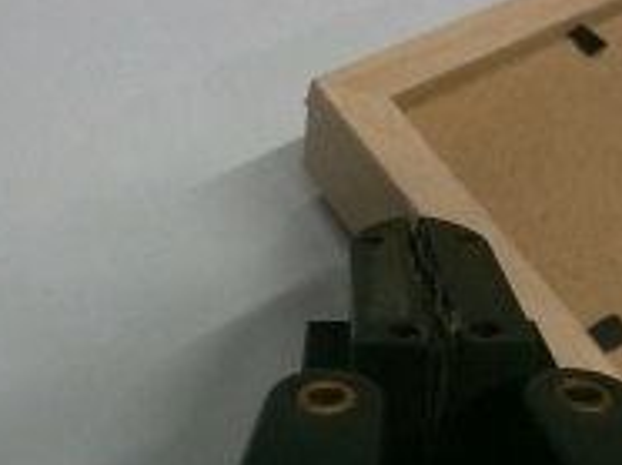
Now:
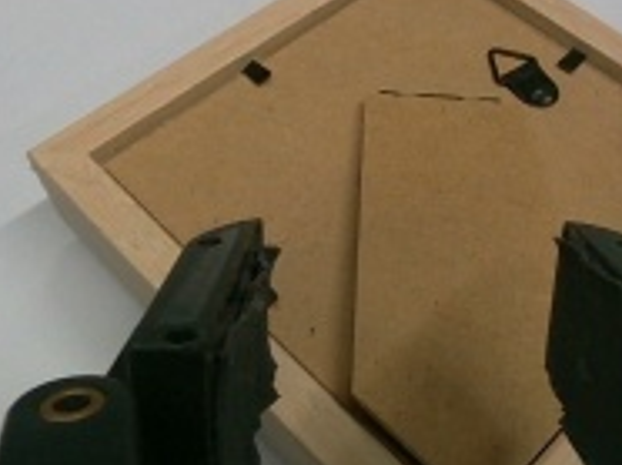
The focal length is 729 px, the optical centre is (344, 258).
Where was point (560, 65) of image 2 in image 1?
moved
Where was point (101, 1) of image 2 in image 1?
out of view
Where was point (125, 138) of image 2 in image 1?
moved
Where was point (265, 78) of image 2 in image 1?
moved
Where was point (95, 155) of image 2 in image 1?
moved
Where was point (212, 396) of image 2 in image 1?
on the gripper
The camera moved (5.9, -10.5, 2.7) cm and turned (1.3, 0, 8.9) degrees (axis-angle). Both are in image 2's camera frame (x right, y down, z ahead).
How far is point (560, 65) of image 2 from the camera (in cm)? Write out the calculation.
In image 1: it moved, so can't triangulate
Estimated depth ≈ 16.8 cm
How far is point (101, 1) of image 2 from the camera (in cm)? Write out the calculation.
In image 1: out of view, so can't triangulate
Estimated depth ≈ 21.6 cm
